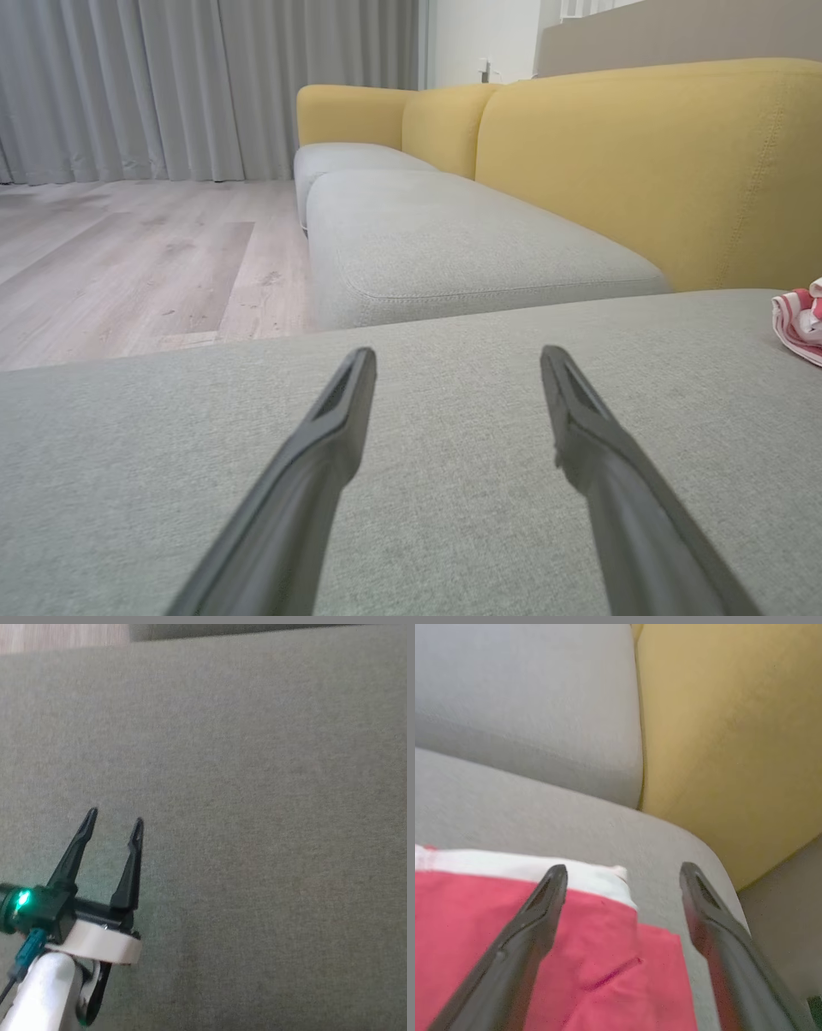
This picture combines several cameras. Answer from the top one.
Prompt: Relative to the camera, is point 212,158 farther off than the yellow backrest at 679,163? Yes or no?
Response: yes

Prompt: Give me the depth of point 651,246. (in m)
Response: 0.748 m

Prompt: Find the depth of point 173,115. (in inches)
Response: 121.7 in

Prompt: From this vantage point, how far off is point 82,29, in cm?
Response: 280.4 cm

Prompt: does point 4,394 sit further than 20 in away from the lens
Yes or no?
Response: no

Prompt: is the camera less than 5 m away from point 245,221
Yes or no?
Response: yes

